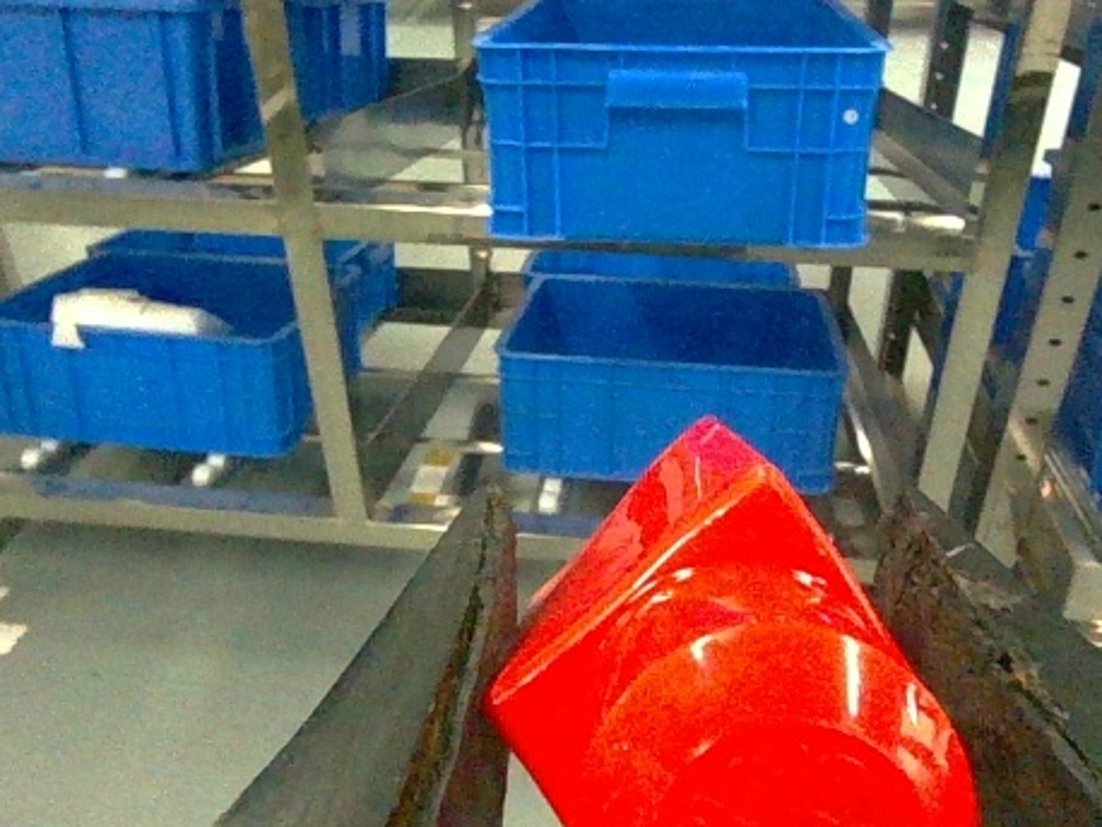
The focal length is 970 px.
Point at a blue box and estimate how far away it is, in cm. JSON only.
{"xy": [617, 366], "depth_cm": 116.0}
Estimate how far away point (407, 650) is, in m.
0.073
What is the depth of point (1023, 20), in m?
0.800
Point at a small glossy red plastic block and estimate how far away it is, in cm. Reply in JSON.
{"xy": [708, 698], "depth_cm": 6.8}
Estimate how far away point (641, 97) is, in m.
0.739
